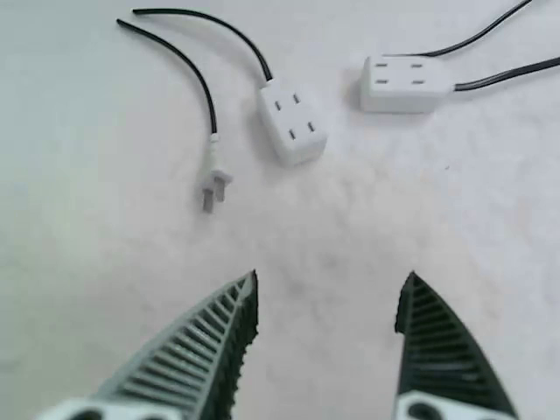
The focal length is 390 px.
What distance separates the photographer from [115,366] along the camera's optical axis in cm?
21.1

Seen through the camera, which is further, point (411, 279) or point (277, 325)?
point (277, 325)

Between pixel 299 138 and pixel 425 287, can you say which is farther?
pixel 299 138

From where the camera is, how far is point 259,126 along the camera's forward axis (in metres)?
0.255

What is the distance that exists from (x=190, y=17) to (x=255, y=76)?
0.236 feet

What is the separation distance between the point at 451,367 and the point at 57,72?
30.1 cm

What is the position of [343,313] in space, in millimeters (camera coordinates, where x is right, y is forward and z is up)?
(34, 215, -56)

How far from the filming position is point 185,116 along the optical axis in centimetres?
26.0

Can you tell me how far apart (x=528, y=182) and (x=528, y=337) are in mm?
89

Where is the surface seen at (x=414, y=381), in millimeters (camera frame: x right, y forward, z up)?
(29, 85, -37)

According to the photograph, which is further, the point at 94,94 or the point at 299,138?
the point at 94,94

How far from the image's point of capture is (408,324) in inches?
4.06

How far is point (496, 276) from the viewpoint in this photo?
8.62 inches

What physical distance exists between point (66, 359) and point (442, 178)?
9.28 inches

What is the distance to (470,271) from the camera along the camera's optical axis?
220mm

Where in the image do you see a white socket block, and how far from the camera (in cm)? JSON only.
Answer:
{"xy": [293, 122], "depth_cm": 23.1}

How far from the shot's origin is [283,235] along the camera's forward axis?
0.231m

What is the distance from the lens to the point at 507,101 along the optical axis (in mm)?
254
